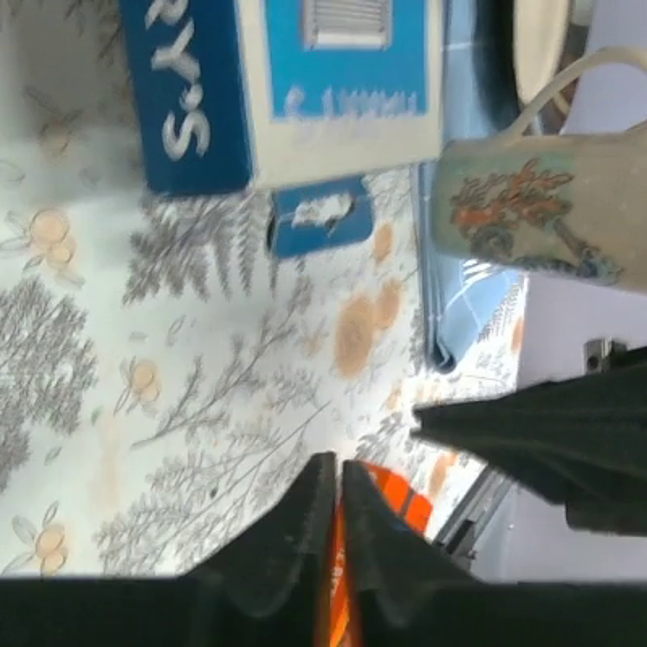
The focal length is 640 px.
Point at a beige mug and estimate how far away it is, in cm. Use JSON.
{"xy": [570, 206], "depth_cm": 34.9}
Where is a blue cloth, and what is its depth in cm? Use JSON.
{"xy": [461, 291], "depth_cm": 47.1}
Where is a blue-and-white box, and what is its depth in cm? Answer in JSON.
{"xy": [261, 93], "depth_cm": 13.7}
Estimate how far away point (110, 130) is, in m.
0.19
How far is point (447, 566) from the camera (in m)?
0.08
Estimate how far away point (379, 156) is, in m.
0.19
